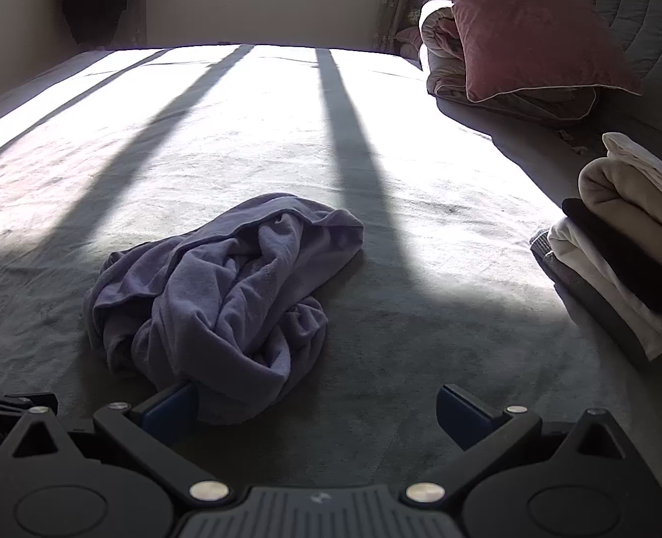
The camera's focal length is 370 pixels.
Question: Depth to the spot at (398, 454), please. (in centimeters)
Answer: 18.5

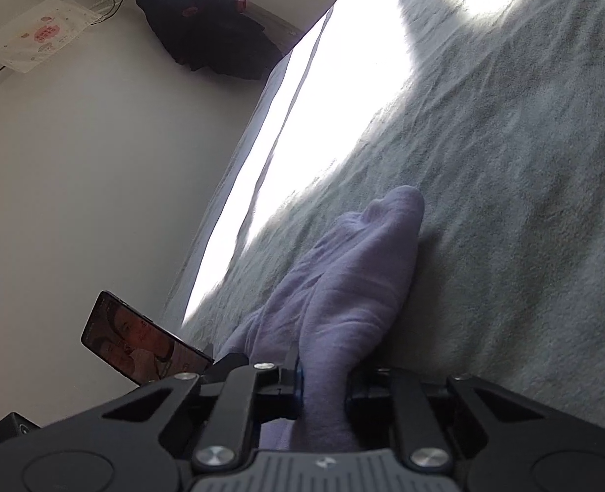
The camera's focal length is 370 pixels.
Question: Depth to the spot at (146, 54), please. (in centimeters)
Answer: 209.2

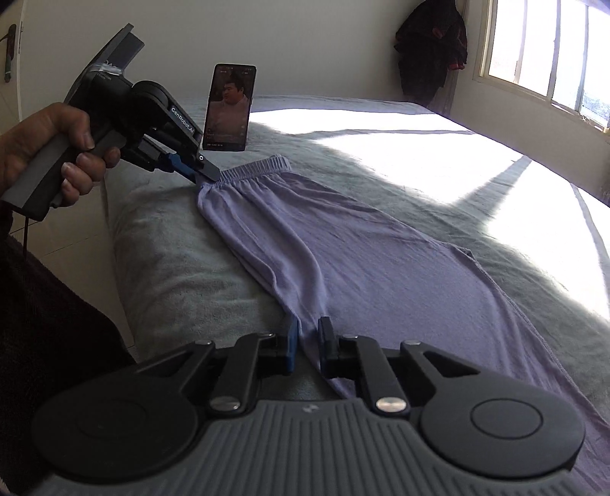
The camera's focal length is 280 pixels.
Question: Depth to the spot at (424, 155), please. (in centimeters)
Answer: 56.7

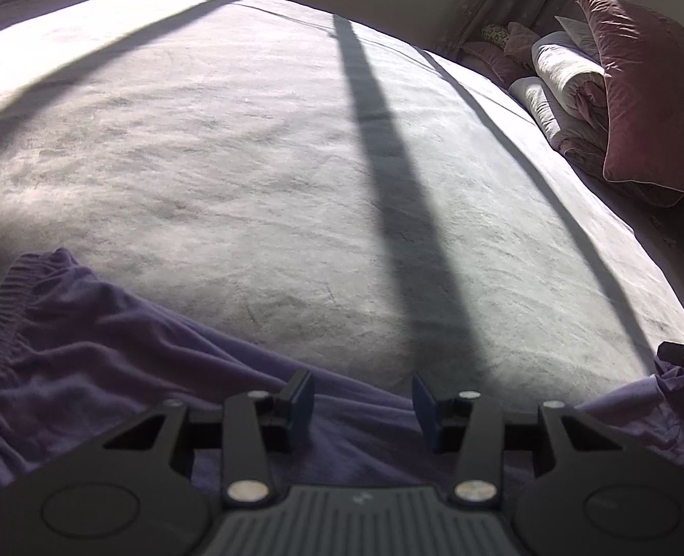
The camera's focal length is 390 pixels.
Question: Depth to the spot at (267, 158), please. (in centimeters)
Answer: 29.4

